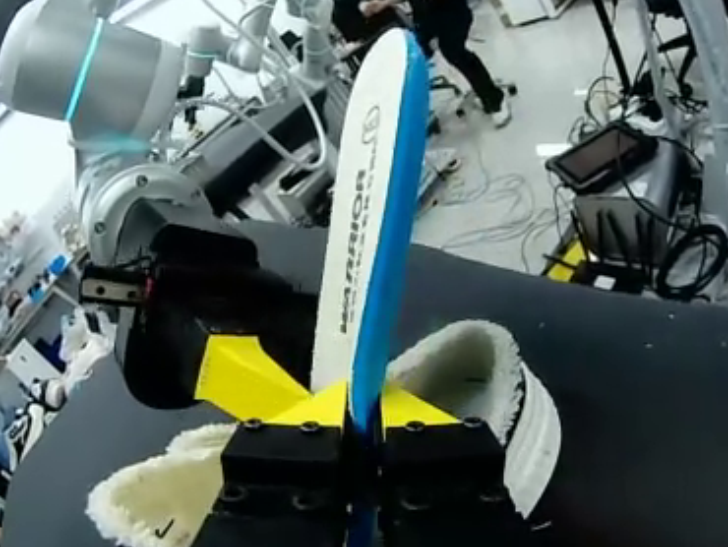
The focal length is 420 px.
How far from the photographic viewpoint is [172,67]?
0.282 m

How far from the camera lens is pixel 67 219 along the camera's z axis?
3.714 metres

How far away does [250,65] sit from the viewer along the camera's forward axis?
1275 mm

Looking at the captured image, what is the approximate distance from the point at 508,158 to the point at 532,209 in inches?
17.28

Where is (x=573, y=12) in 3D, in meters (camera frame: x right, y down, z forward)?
(1.863, -2.247, 2.789)

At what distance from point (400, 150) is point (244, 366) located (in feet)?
0.271

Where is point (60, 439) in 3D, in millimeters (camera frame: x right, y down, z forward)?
(-442, 258, 456)

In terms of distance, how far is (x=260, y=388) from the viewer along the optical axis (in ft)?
0.422

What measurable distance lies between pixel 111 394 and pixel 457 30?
216.7 centimetres

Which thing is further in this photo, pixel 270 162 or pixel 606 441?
pixel 270 162

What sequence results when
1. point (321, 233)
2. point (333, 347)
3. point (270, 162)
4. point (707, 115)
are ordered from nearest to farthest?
1. point (333, 347)
2. point (321, 233)
3. point (707, 115)
4. point (270, 162)

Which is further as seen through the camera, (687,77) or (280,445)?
(687,77)

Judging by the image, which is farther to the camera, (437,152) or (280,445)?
(437,152)

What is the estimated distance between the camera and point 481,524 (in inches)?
2.73

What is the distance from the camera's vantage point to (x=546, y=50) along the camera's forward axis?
248.8 cm

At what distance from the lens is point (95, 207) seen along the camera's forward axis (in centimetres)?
23.9

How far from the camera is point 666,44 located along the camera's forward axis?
1395mm

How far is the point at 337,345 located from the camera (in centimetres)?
13.0

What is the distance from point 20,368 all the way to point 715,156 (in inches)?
177.28

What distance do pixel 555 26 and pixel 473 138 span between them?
1754mm

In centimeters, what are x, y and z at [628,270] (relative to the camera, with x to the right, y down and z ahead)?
(66.4, 0.7, 89.7)

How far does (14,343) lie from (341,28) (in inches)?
171.08

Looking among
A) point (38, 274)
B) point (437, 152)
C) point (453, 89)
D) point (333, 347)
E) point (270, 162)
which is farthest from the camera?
point (38, 274)
